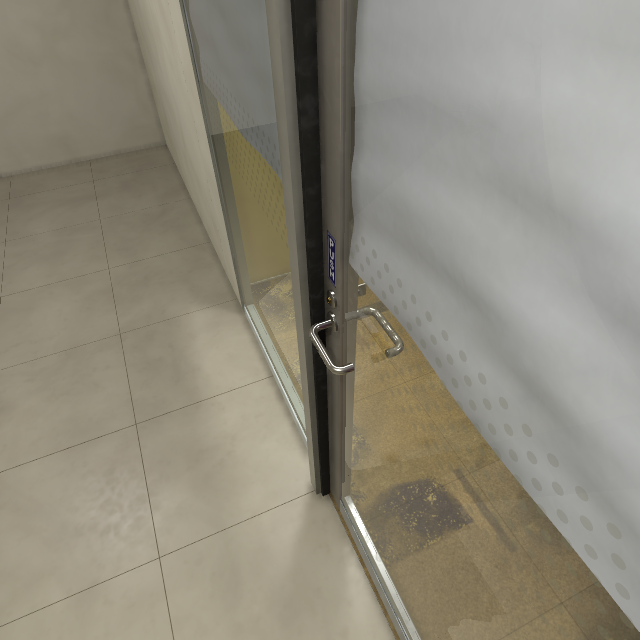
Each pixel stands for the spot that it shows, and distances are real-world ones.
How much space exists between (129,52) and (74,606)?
366.8cm

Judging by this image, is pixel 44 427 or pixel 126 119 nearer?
pixel 44 427

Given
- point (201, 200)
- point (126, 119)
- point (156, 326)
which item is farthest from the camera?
point (126, 119)

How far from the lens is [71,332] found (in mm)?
2486

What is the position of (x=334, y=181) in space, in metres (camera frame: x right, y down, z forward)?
(0.026, -0.245, 0.818)

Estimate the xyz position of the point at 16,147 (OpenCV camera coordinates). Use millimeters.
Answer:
(-2397, -1363, 3654)

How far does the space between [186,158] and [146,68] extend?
4.287 feet

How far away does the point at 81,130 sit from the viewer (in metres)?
3.760

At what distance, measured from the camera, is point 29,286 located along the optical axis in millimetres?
2768

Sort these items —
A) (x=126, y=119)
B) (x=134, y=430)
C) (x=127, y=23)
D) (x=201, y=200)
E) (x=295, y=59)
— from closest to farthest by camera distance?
(x=295, y=59)
(x=134, y=430)
(x=201, y=200)
(x=127, y=23)
(x=126, y=119)

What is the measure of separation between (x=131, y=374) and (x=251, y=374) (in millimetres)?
593

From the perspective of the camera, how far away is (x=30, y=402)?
7.119ft

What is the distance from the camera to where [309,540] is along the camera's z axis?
1.697m

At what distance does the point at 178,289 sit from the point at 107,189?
1.436m

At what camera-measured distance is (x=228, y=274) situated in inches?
106.31

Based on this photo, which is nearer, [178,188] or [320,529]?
[320,529]

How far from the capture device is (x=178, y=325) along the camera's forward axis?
2500 mm

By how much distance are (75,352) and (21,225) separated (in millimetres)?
1454

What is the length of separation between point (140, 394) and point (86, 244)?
1.403 m

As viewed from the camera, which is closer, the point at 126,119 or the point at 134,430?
the point at 134,430

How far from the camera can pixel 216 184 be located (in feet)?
6.725

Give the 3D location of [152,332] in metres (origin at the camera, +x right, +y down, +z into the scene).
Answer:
(-0.894, 0.067, 2.469)

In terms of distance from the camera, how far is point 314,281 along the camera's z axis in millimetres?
1033
